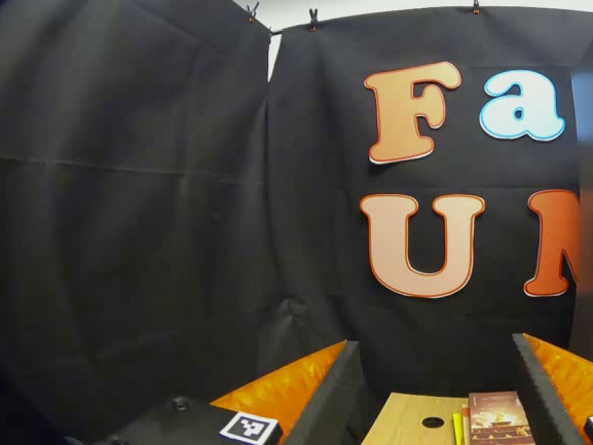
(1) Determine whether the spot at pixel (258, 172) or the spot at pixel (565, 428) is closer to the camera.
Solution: the spot at pixel (565, 428)
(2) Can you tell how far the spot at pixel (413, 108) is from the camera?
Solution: 0.82 metres
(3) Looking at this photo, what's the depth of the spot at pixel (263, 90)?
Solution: 1.01 metres
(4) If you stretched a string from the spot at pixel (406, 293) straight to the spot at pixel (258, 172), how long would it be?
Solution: 0.58 metres
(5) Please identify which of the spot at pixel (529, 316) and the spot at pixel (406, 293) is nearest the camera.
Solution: the spot at pixel (529, 316)
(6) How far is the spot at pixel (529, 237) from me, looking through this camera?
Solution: 0.66 metres
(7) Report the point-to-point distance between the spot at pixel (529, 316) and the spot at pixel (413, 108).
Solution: 0.74 metres
